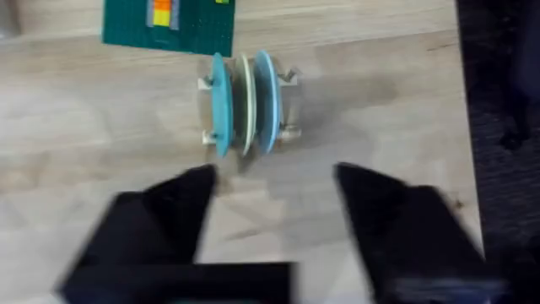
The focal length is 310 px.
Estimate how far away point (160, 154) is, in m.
0.399
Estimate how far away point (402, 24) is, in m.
0.429
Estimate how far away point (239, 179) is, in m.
0.411
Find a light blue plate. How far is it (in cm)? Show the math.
Location: (222, 91)
Opposite edges: (222, 57), (222, 156)
Size in pixels = 156 − 57 = 99 px
True size ≈ 10.3 cm
Depth = focal length × true size ÷ size in pixels = 310 × 10.3 ÷ 99 = 32.3 cm
